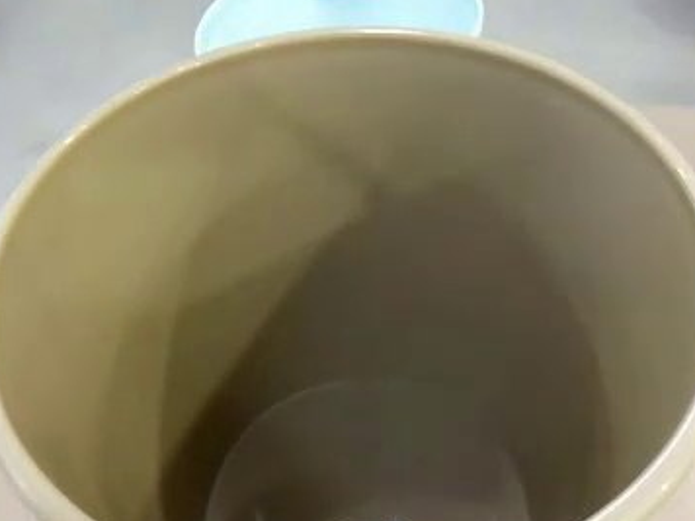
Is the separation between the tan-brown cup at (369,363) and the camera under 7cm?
No.
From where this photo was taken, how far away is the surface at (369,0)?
~29.8cm.
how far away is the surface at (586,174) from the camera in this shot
~10.7cm.
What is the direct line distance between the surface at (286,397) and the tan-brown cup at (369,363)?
~2.1cm.
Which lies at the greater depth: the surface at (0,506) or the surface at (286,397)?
The surface at (0,506).
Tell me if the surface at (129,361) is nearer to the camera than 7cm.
No.
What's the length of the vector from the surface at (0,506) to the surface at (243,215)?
~34.0cm.
